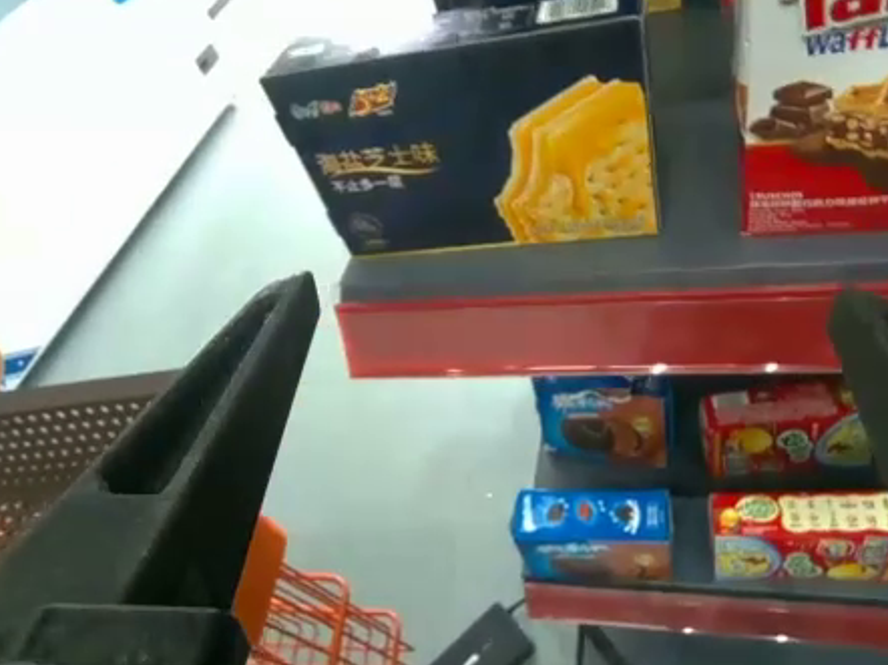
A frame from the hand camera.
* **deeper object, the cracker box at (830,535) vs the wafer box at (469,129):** cracker box
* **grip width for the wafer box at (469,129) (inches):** 4.2
